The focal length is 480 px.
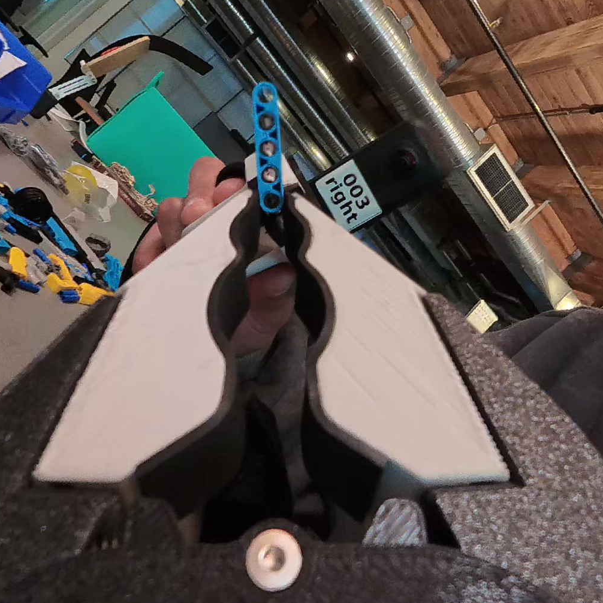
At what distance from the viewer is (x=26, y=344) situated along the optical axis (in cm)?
28.6

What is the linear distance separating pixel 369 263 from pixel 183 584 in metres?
0.069

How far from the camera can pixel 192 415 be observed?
7.3 cm

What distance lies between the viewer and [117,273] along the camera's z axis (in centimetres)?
53.5

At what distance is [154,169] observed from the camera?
4.496 ft

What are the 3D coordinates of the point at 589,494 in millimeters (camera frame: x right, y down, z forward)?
(36, 24, 67)

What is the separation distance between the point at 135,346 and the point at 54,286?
0.337 m

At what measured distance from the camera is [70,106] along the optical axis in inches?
109.52

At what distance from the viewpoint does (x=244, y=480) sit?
326 millimetres

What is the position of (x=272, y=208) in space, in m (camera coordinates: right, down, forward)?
(-0.009, -0.029, 0.143)

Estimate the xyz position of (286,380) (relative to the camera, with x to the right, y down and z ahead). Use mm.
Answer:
(-13, 56, 377)

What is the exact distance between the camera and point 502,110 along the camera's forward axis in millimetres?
4276

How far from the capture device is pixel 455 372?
82 millimetres

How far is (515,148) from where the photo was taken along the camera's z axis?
15.190ft
